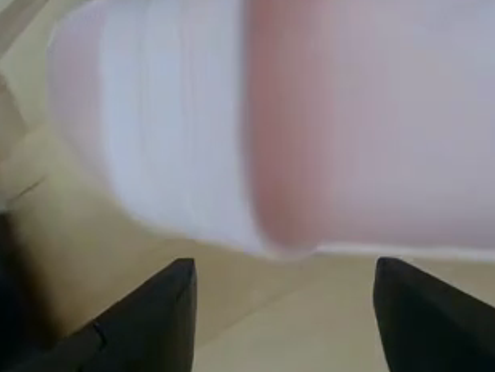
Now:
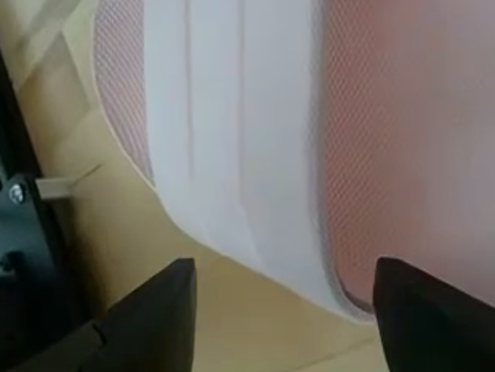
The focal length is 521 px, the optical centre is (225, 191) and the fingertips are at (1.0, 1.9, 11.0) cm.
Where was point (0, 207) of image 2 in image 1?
out of view
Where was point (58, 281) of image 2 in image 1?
[6, 287]
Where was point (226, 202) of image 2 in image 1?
[174, 189]
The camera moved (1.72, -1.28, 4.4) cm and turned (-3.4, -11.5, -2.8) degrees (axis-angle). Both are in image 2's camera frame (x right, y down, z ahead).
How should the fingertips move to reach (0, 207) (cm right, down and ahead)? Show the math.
Same point in image 1: out of view, so can't triangulate
Estimated depth ≈ 25.8 cm
Right of the camera = (x - centre x) · depth / focal length = (0 - 225) · 25.8 / 521 = -11.1 cm
Down from the camera = (y - centre y) · depth / focal length = (207 - 191) · 25.8 / 521 = 0.8 cm
Offset = (right, down, depth) - fingertips = (-11.1, 0.8, 25.8) - (1.0, 1.9, 11.0) = (-12.1, -1.1, 14.8) cm
Between the fingers? no
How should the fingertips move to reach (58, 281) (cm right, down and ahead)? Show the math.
Same point in image 1: (6, 287)
Lens distortion: small
Without the rotation = (6, 287) rotated by (3.4, 11.5, 2.8) degrees = (119, 243)
Disparity in x = 119 - 58 = 61 px
Pixels from centre = 119 - 225 = -106 px
Depth = (focal length · move right - pixels from centre · move ahead) / disparity = (521 · 1.72 - (-106) · 4.4) / 61 = (896.12 - (-466.4)) / 61 = 1362.52 / 61 = 22.3 cm
Right of the camera = (x - centre x) · depth / focal length = (58 - 225) · 22.3 / 521 = -7.1 cm
Down from the camera = (y - centre y) · depth / focal length = (281 - 191) · 22.3 / 521 = 3.9 cm
Offset = (right, down, depth) - fingertips = (-7.1, 3.9, 22.3) - (1.0, 1.9, 11.0) = (-8.1, 2.0, 11.3) cm
Between the fingers? no
